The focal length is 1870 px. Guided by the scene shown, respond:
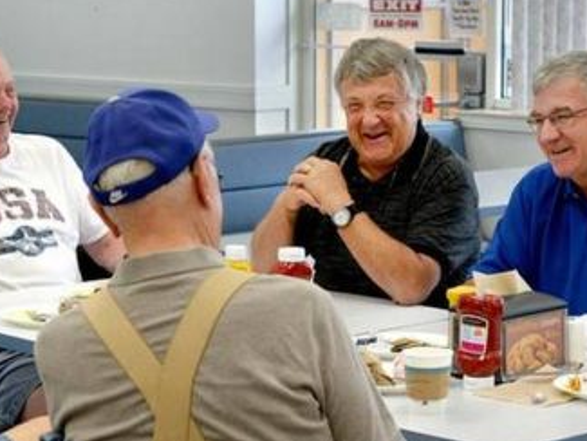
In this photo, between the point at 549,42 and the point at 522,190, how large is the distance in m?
3.73

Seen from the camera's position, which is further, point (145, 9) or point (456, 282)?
point (145, 9)

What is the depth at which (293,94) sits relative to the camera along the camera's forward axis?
9082mm

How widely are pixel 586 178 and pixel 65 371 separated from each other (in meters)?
1.73

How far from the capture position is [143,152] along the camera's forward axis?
2.75 m

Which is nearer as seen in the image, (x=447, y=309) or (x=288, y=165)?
(x=447, y=309)

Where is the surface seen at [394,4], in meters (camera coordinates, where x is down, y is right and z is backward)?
(-1.00, 0.47, -8.69)

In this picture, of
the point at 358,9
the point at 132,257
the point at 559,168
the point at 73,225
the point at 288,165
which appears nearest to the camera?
the point at 132,257

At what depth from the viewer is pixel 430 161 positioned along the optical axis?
443cm

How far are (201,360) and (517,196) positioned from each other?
71.1 inches

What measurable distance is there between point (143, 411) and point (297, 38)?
650cm

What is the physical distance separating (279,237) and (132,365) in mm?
1846

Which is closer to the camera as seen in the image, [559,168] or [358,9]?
[559,168]

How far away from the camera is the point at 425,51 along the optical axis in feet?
27.8

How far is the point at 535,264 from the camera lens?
4312mm

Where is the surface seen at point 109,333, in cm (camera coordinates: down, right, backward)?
(16, -27, -272)

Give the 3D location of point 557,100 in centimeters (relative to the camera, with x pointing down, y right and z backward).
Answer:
(-26, 58, -413)

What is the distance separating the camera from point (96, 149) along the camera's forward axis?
2.81 metres

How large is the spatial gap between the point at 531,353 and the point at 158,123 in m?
1.13

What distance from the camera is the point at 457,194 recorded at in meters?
4.40

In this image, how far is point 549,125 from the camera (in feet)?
13.5

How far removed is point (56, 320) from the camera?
279cm

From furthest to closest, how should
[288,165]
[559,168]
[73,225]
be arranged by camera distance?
[288,165]
[73,225]
[559,168]
